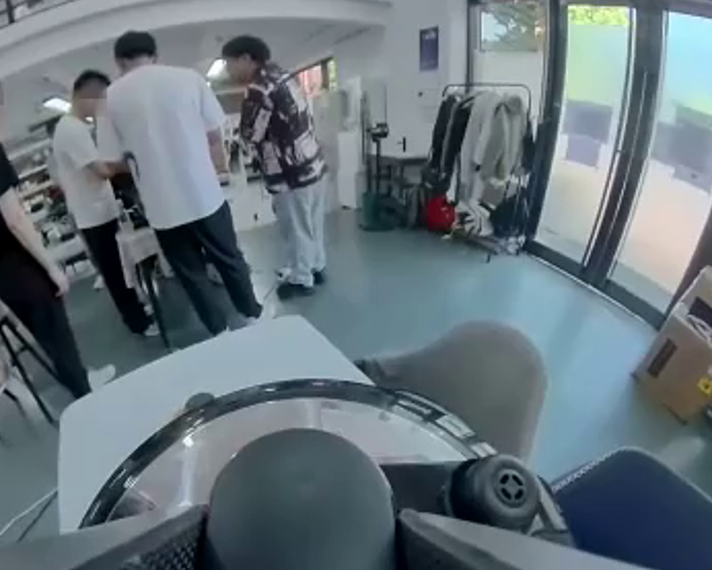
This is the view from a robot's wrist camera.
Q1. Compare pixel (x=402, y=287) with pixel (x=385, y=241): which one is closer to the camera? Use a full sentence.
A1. Depth-wise, of pixel (x=402, y=287) and pixel (x=385, y=241), the nearer is pixel (x=402, y=287).

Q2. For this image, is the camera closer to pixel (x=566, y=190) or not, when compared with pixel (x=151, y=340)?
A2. no

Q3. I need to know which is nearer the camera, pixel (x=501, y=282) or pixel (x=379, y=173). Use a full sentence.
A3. Of pixel (x=501, y=282) and pixel (x=379, y=173), nearest the camera position is pixel (x=501, y=282).

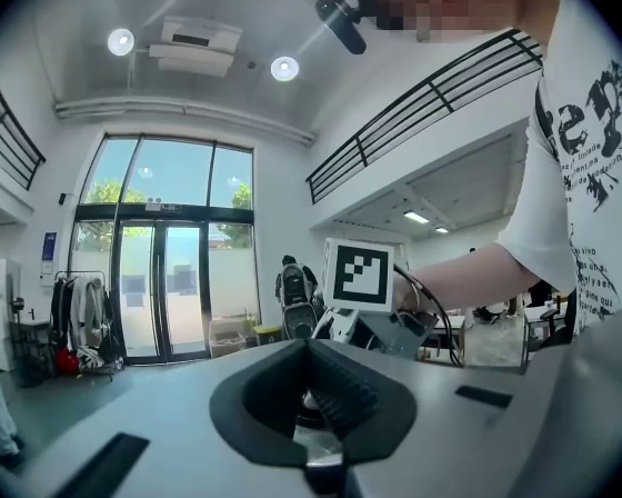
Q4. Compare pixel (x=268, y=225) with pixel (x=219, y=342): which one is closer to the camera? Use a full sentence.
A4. Depth-wise, of pixel (x=268, y=225) and pixel (x=219, y=342), the nearer is pixel (x=219, y=342).

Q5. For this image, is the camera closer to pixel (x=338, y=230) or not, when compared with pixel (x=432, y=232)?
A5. yes

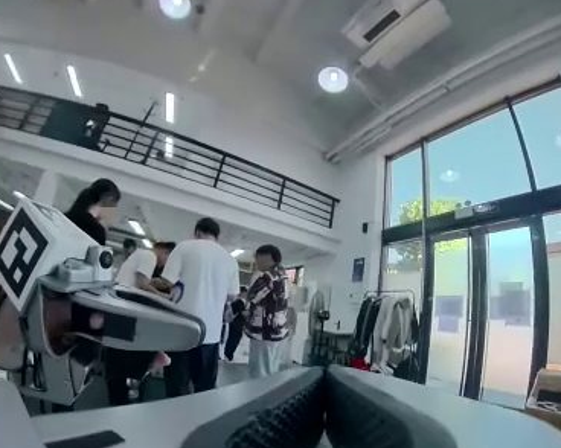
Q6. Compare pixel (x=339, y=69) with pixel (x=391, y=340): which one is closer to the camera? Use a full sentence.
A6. Depth-wise, of pixel (x=339, y=69) and pixel (x=391, y=340), the nearer is pixel (x=391, y=340).

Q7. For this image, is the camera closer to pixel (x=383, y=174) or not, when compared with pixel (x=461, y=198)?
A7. no

